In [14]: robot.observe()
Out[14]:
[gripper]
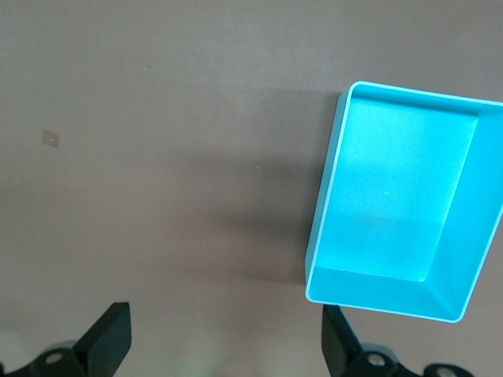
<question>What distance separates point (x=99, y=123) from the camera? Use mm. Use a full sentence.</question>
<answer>Looking through the camera, point (x=99, y=123) is about 538 millimetres away.</answer>
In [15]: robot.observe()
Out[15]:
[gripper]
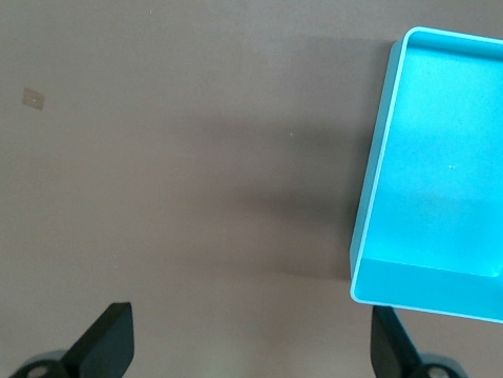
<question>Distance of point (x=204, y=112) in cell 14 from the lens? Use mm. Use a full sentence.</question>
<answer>The camera is separated from point (x=204, y=112) in cell 14 by 525 millimetres.</answer>
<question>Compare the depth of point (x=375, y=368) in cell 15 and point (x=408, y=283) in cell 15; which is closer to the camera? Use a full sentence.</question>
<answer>Between point (x=375, y=368) in cell 15 and point (x=408, y=283) in cell 15, the one more in the foreground is point (x=375, y=368) in cell 15.</answer>
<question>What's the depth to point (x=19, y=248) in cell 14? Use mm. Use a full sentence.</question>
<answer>Along the camera's viewing axis, point (x=19, y=248) in cell 14 is 602 millimetres out.</answer>
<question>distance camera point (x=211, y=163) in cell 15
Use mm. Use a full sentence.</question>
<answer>The distance from the camera to point (x=211, y=163) in cell 15 is 565 millimetres.</answer>
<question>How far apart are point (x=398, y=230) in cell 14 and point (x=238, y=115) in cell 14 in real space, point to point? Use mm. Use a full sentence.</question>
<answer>The estimated distance from point (x=238, y=115) in cell 14 to point (x=398, y=230) in cell 14 is 332 millimetres.</answer>
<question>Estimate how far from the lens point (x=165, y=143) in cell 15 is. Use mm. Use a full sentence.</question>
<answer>The distance from the camera to point (x=165, y=143) in cell 15 comes out to 564 millimetres.</answer>
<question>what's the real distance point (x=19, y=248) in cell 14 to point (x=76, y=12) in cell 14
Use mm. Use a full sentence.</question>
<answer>The real-world distance between point (x=19, y=248) in cell 14 and point (x=76, y=12) in cell 14 is approximately 428 millimetres.</answer>
